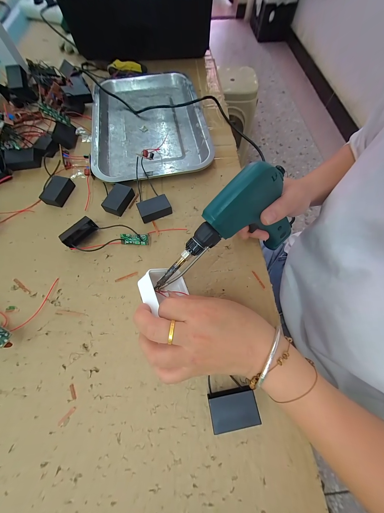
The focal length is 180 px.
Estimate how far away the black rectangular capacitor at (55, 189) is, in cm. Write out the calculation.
Edges: (66, 177), (49, 205)
Actual size ≈ 5.3 cm
Size in the image = √((66 − 49)² + (205 − 177)²) = 33 px
Distance from the camera = focal length × actual size / size in the image = 180 × 5.3 / 33 = 28.9 cm
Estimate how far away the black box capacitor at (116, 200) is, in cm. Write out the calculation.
Edges: (128, 186), (109, 213)
Actual size ≈ 5.2 cm
Size in the image = √((128 − 109)² + (213 − 186)²) = 33 px
Distance from the camera = focal length × actual size / size in the image = 180 × 5.2 / 33 = 28.4 cm
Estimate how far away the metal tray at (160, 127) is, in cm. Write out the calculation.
Edges: (90, 152), (215, 152)
Actual size ≈ 24.4 cm
Size in the image = 215 − 90 = 125 px
Distance from the camera = focal length × actual size / size in the image = 180 × 24.4 / 125 = 35.1 cm
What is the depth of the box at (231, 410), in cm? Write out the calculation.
Edges: (210, 415), (257, 404)
Actual size ≈ 4.9 cm
Size in the image = √((257 − 210)² + (415 − 404)²) = 48 px
Distance from the camera = focal length × actual size / size in the image = 180 × 4.9 / 48 = 18.4 cm
